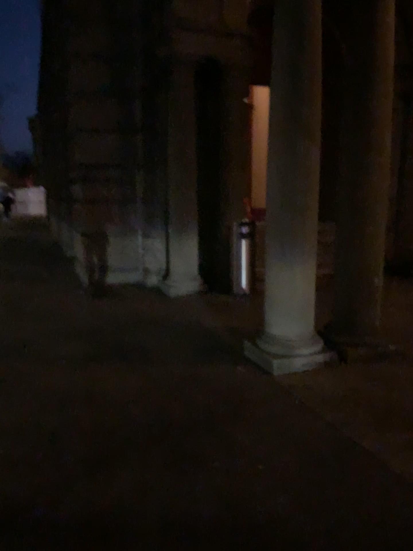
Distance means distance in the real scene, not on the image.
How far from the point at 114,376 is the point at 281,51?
2.78 m

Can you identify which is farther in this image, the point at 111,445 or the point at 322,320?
the point at 322,320

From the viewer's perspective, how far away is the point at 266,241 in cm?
372

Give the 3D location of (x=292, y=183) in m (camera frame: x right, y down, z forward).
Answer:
(0.67, -0.67, 3.57)

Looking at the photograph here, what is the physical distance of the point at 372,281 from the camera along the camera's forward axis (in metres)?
3.91

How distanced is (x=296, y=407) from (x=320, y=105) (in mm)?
2279

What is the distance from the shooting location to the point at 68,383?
3.49 meters

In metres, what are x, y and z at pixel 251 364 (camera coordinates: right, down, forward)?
(0.38, 0.78, 3.83)

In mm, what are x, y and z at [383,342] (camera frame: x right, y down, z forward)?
(1530, 628, 3982)

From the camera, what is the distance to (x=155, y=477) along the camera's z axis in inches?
92.0

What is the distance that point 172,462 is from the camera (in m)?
2.46

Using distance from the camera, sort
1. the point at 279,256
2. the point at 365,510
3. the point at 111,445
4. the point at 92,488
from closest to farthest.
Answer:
the point at 365,510, the point at 92,488, the point at 111,445, the point at 279,256

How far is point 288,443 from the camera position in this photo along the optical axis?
8.59 ft

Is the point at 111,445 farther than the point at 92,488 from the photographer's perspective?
Yes

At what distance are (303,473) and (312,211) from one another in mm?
1979

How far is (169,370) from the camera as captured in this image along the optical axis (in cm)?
374

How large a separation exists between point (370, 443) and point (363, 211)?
1983 millimetres

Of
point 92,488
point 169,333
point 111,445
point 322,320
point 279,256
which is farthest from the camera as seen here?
point 169,333

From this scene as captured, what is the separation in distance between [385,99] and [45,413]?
344 cm

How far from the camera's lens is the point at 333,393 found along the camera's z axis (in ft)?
10.6

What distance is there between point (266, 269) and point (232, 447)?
1575mm

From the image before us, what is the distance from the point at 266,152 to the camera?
11.8 ft

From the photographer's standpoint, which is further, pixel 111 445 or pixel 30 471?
pixel 111 445
